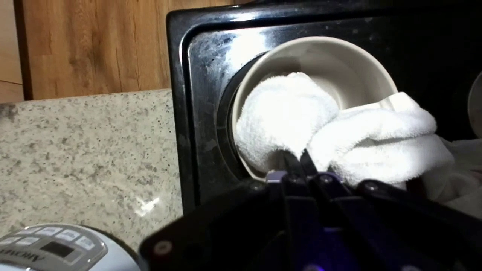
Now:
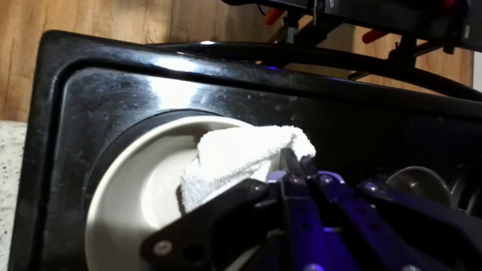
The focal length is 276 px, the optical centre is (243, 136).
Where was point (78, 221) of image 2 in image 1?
[215, 146]
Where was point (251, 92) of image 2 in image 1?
[328, 22]
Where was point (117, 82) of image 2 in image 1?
[221, 39]
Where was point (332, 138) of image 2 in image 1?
[413, 47]
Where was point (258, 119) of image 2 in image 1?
hidden
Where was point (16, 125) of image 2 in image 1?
[158, 91]
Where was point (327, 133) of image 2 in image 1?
[407, 44]
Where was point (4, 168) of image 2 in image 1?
[158, 121]
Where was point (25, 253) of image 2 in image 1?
[188, 169]
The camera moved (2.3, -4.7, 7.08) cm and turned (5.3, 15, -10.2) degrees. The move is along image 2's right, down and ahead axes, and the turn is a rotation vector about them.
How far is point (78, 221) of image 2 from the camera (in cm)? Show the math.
In image 1: (215, 146)
Lens distortion: small
Corrected for the turn = (215, 146) rotated by (-5.3, -15, 10.2) degrees = (134, 161)
Disparity in y = 161 - 221 = -60 px
Pixels from centre = 161 - 136 = 25 px
Depth = (focal length × move down - pixels from centre × move ahead) / disparity = (276 × (-4.7) - 25 × 7.08) / (-60) = (-1297.2 - 177) / (-60) = -1474.2 / (-60) = 24.6 cm
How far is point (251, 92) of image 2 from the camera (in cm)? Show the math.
In image 1: (328, 22)
Lens distortion: small
Corrected for the turn = (328, 22) rotated by (-5.3, -15, 10.2) degrees = (267, 65)
Disparity in y = 65 - 92 = -27 px
Pixels from centre = 65 - 136 = -71 px
Depth = (focal length × move down - pixels from centre × move ahead) / disparity = (276 × (-4.7) - (-71) × 7.08) / (-27) = (-1297.2 - (-502.68)) / (-27) = -794.52 / (-27) = 29.4 cm
